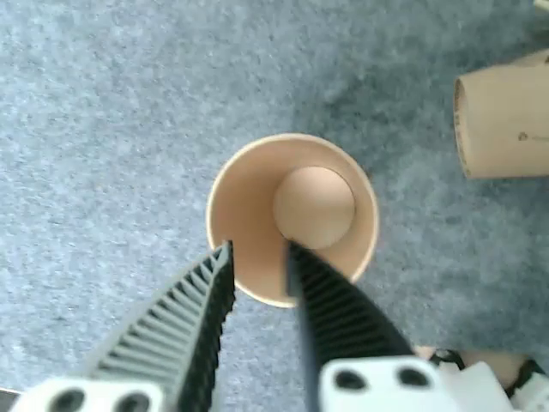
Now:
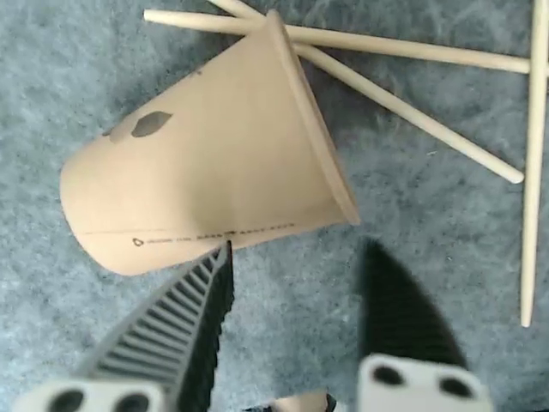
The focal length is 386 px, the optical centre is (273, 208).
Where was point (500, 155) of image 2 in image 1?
out of view
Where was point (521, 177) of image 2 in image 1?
out of view
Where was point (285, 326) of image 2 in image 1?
[517, 283]
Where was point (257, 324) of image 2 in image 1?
[494, 273]
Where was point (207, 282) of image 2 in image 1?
on the gripper
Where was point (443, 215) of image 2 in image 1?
out of view
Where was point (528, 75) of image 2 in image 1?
out of view
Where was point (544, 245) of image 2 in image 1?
out of view
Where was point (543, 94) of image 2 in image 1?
out of view
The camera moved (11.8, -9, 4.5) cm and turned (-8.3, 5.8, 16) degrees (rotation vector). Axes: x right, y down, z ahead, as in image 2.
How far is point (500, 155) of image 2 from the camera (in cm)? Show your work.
In image 1: out of view, so can't triangulate
Depth by eye ≈ 16.8 cm
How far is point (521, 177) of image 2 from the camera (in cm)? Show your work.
In image 1: out of view, so can't triangulate
Depth by eye ≈ 16.9 cm
